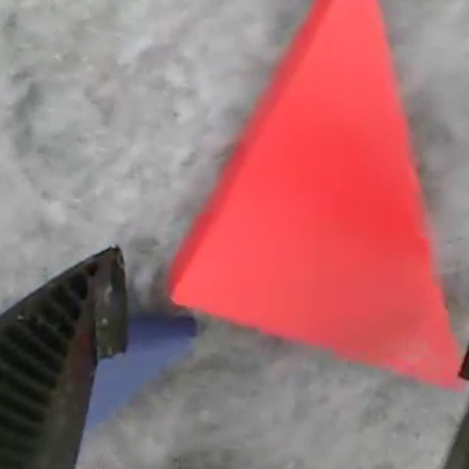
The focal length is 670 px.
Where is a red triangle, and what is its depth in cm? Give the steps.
Position in the image: (307, 249)
Opposite edges: (203, 213), (413, 166)
Apparent size = sqrt((413 - 203)^2 + (213 - 166)^2) = 215 px
Actual size ≈ 3.8 cm
Depth = focal length * actual size / apparent size = 670 * 3.8 / 215 = 11.8 cm
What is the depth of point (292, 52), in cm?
11.2
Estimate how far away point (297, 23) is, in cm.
11.3
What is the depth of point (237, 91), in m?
0.118
